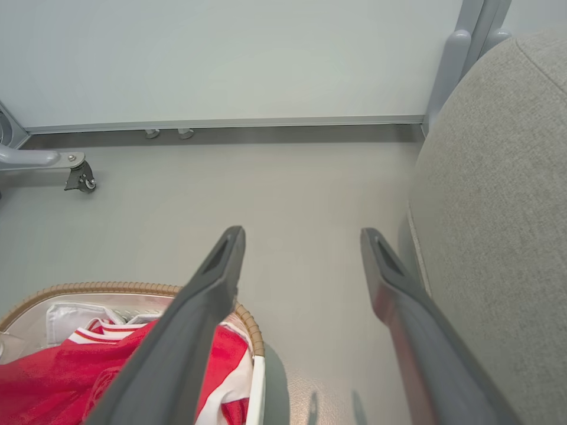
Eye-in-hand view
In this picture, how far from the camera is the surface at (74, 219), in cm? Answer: I'd estimate 59.3 cm.
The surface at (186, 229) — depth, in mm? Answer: That's 547 mm.
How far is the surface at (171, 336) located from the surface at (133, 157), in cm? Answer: They're about 73.5 cm apart.
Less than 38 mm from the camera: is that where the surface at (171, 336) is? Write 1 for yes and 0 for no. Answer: 0
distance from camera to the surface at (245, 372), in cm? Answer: Roughly 27.3 cm.
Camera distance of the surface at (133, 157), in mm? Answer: Around 701 mm.
